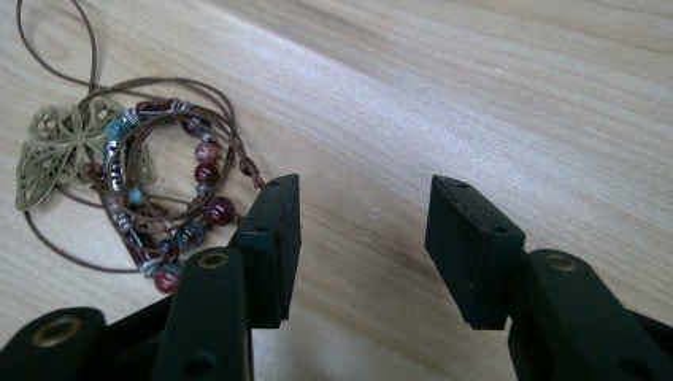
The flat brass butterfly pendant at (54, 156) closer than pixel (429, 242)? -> no
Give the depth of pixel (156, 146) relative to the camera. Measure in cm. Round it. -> Around 13 cm.
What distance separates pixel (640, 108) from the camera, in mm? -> That's 127 mm.
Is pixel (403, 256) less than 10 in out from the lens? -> yes
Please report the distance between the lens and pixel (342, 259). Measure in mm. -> It's roughly 119 mm from the lens.
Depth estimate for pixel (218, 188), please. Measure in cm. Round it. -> Roughly 12 cm from the viewpoint.
